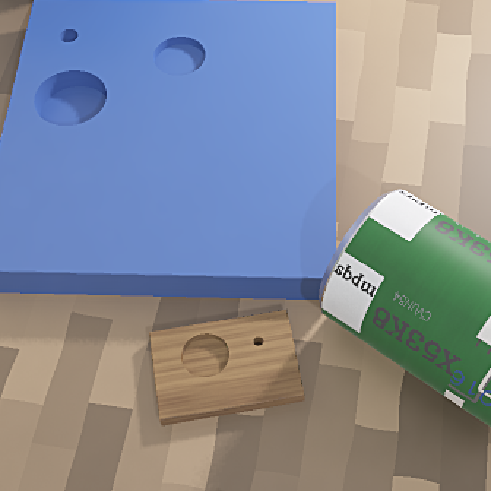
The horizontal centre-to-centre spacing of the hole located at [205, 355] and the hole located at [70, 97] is 18 centimeters.
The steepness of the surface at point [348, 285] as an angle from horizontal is 55°.
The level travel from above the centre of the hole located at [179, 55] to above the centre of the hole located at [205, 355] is 19 centimeters.
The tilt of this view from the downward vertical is 32°.
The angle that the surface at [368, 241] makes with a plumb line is 70°.
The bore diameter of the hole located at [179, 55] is 3 centimeters.
